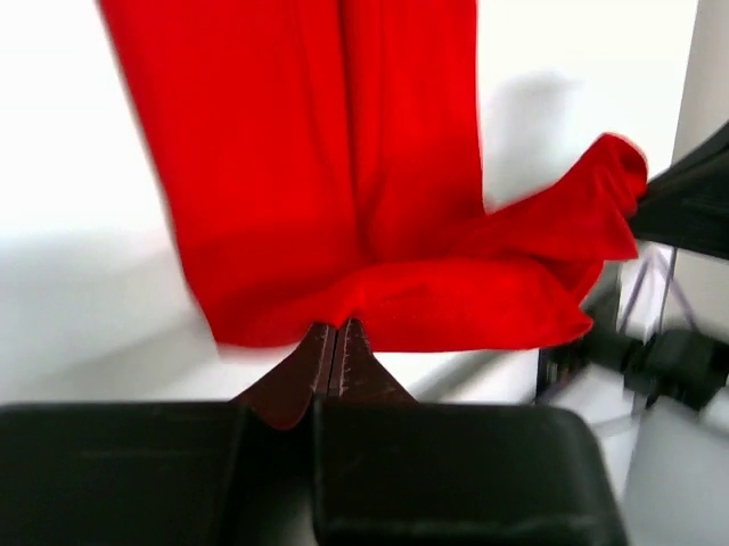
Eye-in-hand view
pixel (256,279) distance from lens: 0.24 m
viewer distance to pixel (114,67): 0.18 m
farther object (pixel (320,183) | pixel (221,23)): pixel (320,183)
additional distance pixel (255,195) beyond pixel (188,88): 0.03 m
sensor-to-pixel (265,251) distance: 0.24 m
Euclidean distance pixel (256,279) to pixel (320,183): 0.06 m
